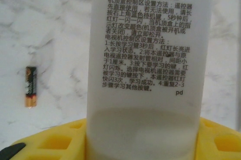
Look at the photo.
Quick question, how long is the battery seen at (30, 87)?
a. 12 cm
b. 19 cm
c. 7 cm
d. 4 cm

d

